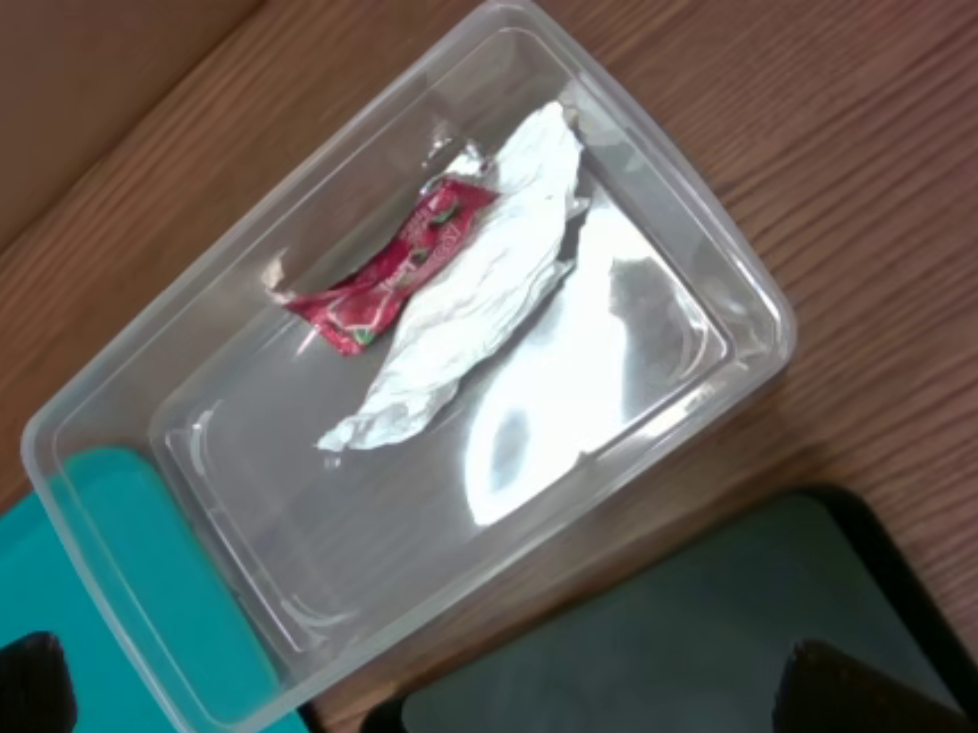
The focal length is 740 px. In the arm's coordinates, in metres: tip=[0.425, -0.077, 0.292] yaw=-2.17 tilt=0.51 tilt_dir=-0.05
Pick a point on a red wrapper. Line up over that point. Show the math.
Red wrapper: at (352, 309)
Where the gripper would land: (583, 473)
Error right in the image ≈ -0.117 m
Error up in the image ≈ 0.085 m
Image right, in the arm's axes = (cos(yaw), sin(yaw)) = (cos(-2.17), sin(-2.17)) = (-0.564, -0.826)
Image up, in the arm's axes = (-sin(yaw), cos(yaw)) = (0.826, -0.564)
Move = error right × image right + error up × image up = -0.117 × (-0.564, -0.826) + 0.085 × (0.826, -0.564) = (0.136, 0.049) m
New position = tip + move = (0.425, -0.077) + (0.136, 0.049) = (0.561, -0.028) m
Distance to move = √(0.136² + 0.049²) = 0.145 m
Already lined up (within 0.02 m)? 0.145 ≥ 0.02, so no
